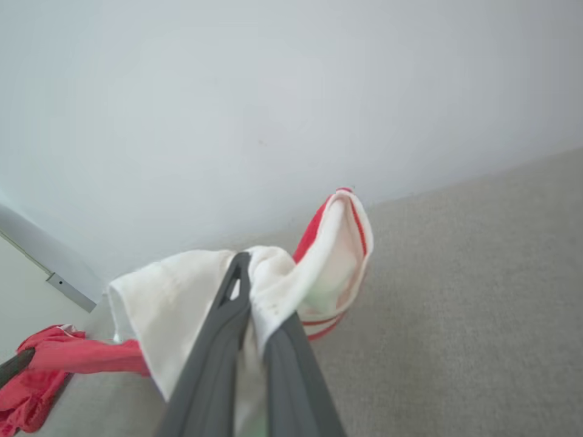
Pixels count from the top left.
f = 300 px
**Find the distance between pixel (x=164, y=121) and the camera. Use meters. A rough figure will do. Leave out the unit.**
0.57

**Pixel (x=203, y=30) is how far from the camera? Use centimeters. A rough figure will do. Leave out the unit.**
49

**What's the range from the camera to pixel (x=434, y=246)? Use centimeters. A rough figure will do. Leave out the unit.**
31

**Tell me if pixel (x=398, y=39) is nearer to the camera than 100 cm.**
yes

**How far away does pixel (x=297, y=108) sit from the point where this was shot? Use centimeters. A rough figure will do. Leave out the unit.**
55

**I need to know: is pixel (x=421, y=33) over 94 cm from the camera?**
no

